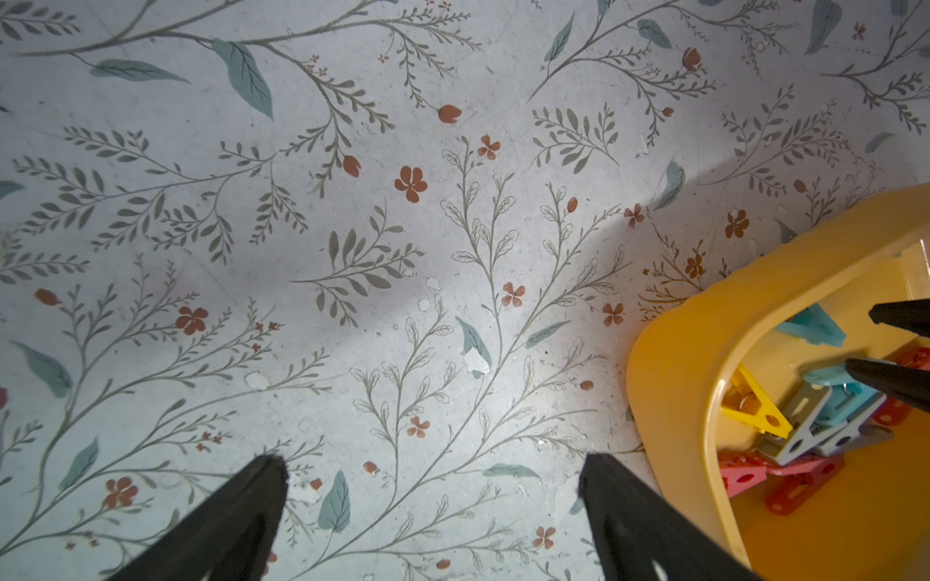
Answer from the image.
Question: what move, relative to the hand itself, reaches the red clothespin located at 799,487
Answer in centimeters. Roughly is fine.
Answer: You'd move 21 centimeters right, 10 centimeters down and 6 centimeters forward.

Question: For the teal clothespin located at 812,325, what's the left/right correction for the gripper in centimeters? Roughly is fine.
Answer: Close to 21 centimeters right.

